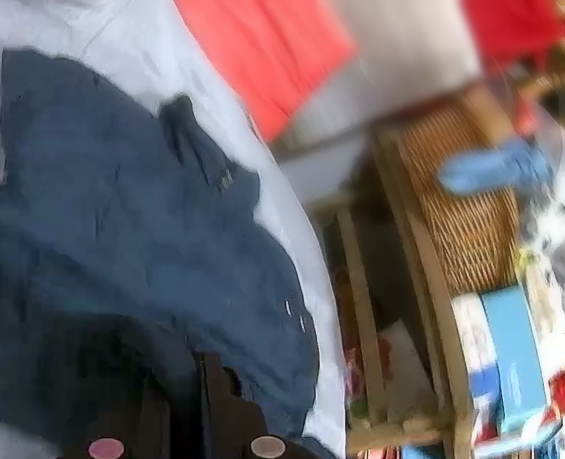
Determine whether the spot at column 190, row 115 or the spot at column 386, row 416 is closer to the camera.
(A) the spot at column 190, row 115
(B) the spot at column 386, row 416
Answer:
A
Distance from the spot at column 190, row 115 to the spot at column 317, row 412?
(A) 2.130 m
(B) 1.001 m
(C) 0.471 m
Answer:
C
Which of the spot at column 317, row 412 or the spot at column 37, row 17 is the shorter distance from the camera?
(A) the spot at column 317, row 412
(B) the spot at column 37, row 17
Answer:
B
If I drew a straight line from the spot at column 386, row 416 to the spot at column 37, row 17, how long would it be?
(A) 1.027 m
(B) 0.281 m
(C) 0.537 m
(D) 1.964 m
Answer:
A
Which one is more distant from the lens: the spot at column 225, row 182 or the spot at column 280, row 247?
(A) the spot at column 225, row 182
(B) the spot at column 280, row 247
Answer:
B
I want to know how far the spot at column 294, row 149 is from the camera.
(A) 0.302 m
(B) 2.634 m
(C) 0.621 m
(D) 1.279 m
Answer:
D
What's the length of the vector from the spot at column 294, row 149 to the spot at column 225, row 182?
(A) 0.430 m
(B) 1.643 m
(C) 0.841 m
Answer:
C
